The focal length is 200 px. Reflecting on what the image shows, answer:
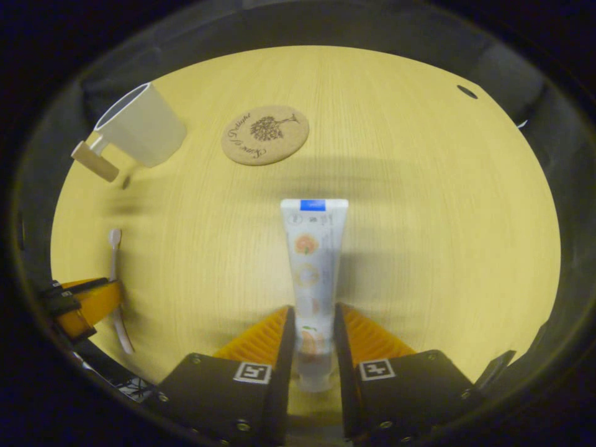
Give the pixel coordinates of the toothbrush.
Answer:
(114, 248)

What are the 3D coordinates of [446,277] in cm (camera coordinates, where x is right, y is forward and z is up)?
(12.9, 13.1, -5.3)

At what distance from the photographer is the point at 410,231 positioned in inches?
5.76

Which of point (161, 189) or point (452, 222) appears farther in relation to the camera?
point (161, 189)

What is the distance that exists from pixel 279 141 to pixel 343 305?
0.172 meters

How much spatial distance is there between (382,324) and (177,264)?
0.617ft

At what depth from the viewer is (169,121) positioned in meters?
0.157

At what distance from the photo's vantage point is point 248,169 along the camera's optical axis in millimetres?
175

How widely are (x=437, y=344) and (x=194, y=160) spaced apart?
0.320m

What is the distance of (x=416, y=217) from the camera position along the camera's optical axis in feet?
0.488

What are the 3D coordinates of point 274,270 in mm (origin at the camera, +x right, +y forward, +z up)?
(-19, 149, -41)

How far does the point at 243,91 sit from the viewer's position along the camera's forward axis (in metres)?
0.215

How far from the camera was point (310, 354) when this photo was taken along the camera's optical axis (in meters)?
0.108

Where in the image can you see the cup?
[141, 127]

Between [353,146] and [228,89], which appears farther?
[228,89]

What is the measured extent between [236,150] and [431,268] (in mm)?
217

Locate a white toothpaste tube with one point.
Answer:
[312, 261]

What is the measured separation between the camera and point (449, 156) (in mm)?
162

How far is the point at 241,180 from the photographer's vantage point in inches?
6.78

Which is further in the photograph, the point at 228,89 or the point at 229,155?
the point at 228,89
